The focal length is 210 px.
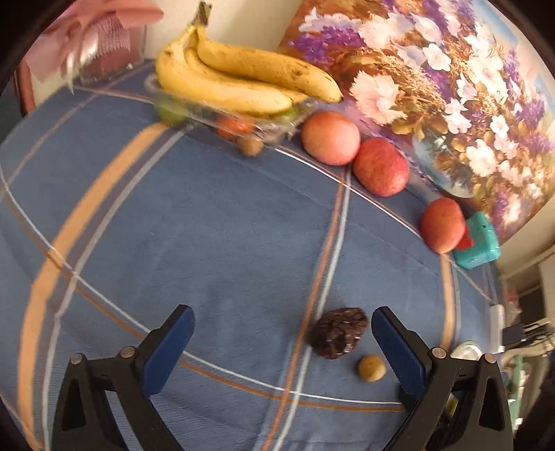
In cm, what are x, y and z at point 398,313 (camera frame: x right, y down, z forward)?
(12.4, 7.3, 19.2)

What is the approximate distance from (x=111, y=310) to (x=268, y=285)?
126mm

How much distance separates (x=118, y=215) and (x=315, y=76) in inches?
8.82

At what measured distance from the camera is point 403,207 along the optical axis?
0.902 ft

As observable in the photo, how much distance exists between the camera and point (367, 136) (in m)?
0.257

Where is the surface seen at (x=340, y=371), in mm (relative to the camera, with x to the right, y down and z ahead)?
(51, 109, 153)

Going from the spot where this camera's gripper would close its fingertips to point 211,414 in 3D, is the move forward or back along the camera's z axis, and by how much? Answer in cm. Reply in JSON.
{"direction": "back", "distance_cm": 2.1}

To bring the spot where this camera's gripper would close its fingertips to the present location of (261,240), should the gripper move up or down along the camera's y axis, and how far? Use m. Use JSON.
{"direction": "up", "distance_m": 0.037}

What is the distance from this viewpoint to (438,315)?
20.8 cm

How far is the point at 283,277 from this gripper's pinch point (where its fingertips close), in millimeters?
41

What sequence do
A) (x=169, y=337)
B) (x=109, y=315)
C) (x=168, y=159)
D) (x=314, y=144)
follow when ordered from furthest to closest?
1. (x=314, y=144)
2. (x=168, y=159)
3. (x=109, y=315)
4. (x=169, y=337)

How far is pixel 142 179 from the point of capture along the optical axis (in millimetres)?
162

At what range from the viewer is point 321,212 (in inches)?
8.22

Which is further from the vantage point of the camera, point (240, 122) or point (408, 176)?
point (408, 176)

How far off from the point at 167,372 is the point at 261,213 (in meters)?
0.147

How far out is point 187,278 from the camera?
0.477 ft

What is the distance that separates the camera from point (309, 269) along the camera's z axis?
0.181 metres

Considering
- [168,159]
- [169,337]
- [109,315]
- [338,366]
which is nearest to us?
[169,337]

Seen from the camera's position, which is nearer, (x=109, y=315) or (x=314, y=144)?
(x=109, y=315)

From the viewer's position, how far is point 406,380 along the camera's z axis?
0.063 meters

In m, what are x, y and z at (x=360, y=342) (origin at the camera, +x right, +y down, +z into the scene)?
(0.072, 0.090, 0.169)

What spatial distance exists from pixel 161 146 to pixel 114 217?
0.300 ft

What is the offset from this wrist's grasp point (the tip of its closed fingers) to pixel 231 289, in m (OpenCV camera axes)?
(-0.036, 0.000, 0.023)

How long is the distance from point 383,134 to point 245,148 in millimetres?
201

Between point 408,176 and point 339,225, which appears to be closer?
point 339,225

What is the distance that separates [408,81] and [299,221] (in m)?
0.244

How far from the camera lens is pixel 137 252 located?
0.138m
